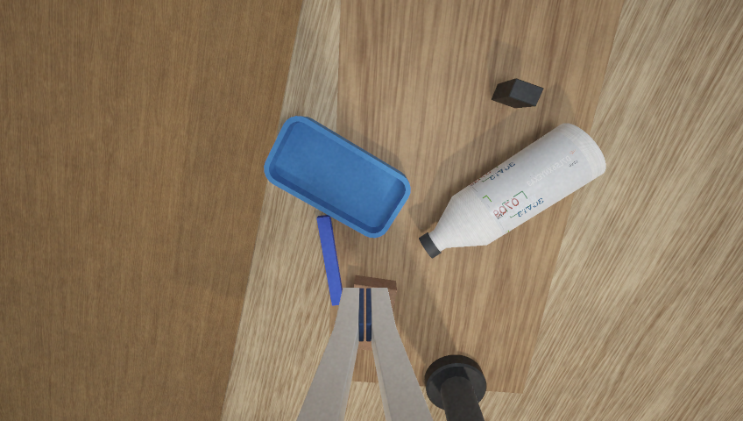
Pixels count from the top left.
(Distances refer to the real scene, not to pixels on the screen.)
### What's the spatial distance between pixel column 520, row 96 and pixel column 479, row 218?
~13 centimetres

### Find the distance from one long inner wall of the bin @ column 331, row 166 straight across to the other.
~8 centimetres

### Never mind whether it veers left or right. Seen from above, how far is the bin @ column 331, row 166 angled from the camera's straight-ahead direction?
~64 degrees

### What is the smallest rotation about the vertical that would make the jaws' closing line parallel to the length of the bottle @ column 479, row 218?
~36 degrees

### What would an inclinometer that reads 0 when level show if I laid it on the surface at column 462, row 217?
~45 degrees

